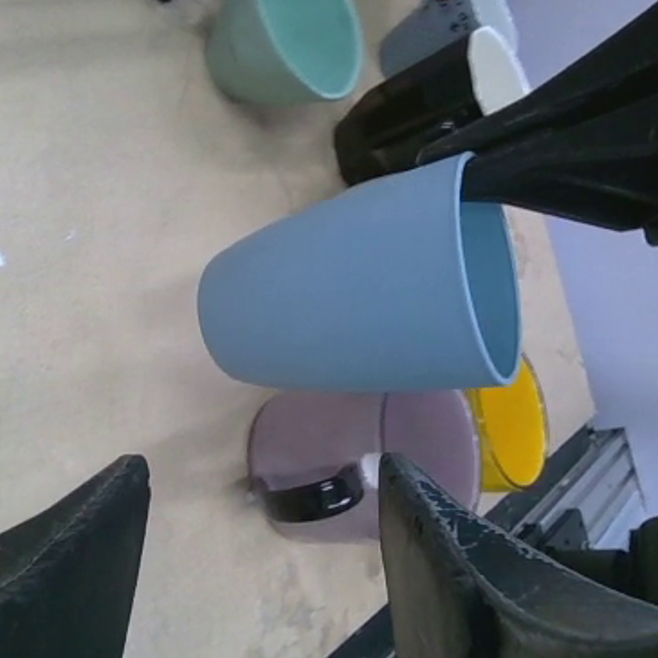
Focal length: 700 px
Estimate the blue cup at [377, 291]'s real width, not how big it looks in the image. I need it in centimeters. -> The blue cup at [377, 291]: about 6.8 cm.
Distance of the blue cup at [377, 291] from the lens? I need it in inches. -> I'd say 8.5 in.
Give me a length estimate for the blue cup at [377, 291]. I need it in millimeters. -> It's about 117 mm long.
